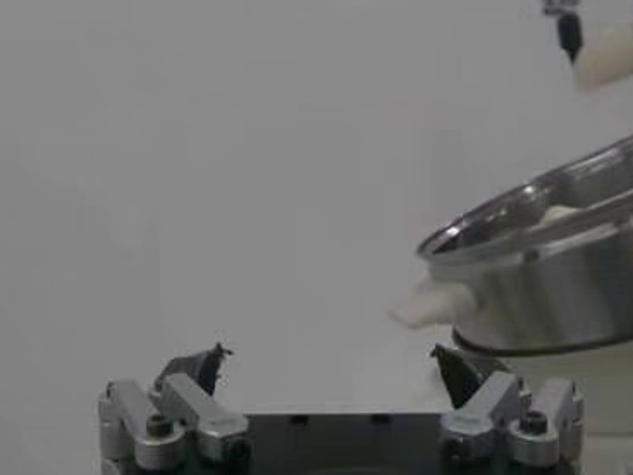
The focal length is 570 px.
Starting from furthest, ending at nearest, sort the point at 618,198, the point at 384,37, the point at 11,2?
1. the point at 384,37
2. the point at 11,2
3. the point at 618,198

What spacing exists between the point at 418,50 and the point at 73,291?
1.688 ft

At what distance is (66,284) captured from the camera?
599 mm

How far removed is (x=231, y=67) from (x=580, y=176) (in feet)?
1.298

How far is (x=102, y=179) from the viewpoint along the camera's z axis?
2.003 ft

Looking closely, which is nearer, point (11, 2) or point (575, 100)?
point (11, 2)

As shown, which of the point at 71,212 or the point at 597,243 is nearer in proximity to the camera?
the point at 597,243

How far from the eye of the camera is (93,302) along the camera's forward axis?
23.92 inches

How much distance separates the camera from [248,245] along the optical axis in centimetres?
66.2

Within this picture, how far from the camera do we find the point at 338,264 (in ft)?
2.287

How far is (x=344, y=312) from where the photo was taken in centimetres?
69.9

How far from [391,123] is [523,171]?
0.202 metres

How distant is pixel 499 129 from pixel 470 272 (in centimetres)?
49.3

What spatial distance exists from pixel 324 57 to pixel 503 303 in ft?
1.532

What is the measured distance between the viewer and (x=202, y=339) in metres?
0.645

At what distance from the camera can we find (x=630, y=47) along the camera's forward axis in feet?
1.661

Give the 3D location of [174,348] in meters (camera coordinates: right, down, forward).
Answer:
(-0.161, 0.125, 0.636)

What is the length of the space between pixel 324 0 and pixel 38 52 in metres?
0.337

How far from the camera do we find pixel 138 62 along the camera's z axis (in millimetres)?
623

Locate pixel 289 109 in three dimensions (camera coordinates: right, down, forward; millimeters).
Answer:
(-33, -154, 678)

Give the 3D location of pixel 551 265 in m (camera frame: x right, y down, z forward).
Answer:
(0.119, 0.014, 0.292)

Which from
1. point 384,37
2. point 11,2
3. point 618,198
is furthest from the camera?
point 384,37

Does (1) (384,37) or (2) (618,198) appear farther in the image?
(1) (384,37)
